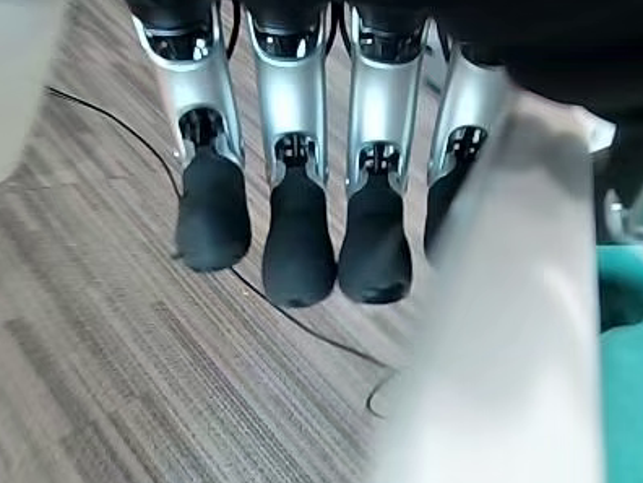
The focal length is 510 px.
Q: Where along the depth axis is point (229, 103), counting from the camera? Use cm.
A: around 11.4 centimetres
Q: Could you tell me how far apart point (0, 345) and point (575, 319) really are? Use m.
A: around 0.722 metres
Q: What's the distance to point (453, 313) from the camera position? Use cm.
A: around 7.1 centimetres
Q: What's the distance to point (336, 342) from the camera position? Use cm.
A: around 82.1 centimetres
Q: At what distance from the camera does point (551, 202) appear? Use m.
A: around 0.081 metres
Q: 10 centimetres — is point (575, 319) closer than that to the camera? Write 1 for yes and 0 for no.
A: 1
